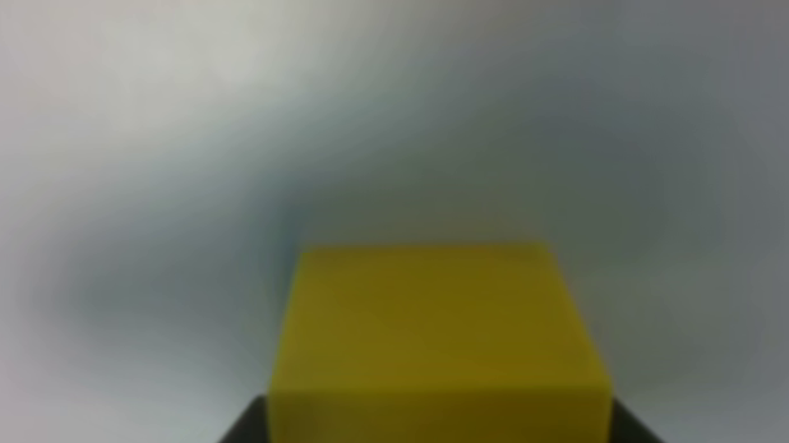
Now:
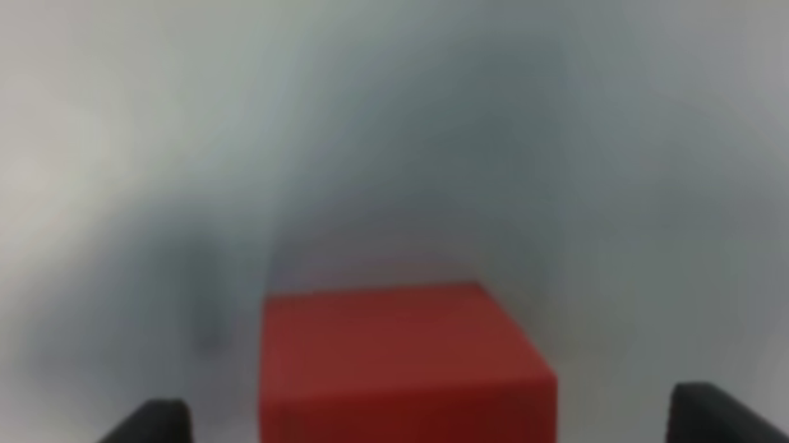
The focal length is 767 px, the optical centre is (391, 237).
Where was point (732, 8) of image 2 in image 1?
out of view
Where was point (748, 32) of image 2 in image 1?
out of view
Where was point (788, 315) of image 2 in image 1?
out of view
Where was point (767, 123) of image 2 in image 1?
out of view
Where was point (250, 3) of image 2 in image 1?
out of view
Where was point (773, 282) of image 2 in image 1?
out of view
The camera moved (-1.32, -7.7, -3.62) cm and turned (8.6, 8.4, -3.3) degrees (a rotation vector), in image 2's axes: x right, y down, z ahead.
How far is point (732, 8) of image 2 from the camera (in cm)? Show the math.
Match in image 1: out of view, so can't triangulate
Depth ≈ 13.1 cm
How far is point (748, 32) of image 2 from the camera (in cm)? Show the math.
Match in image 1: out of view, so can't triangulate
Depth ≈ 13.2 cm
